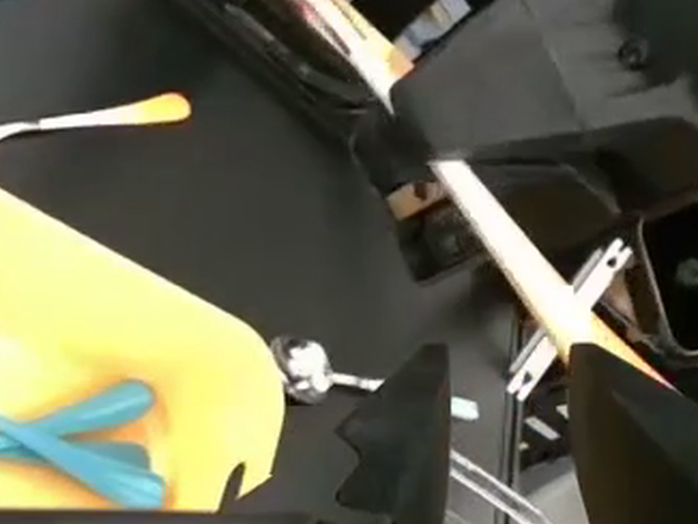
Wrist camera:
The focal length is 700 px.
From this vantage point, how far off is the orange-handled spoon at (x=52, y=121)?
15.3 in
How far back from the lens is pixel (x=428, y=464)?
2.9 in
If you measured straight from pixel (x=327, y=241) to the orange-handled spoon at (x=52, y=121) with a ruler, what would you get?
7.2 in
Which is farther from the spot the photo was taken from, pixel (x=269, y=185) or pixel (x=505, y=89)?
pixel (x=269, y=185)
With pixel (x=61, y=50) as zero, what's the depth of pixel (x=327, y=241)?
2.8 in
